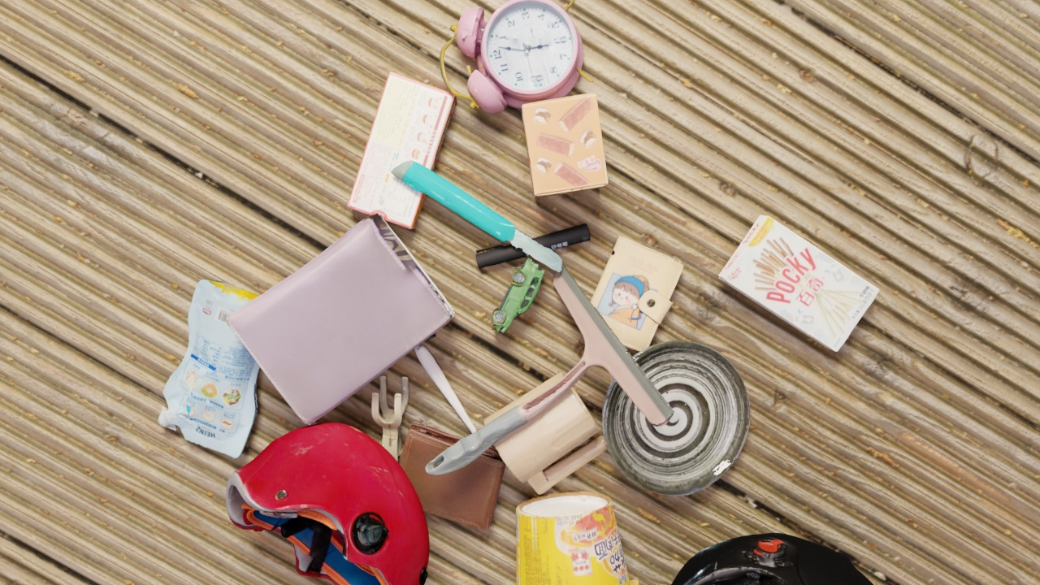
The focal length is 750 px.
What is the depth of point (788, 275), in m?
0.818
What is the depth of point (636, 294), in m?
0.838
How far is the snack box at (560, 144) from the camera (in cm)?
79.5
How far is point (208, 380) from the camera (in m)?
0.836
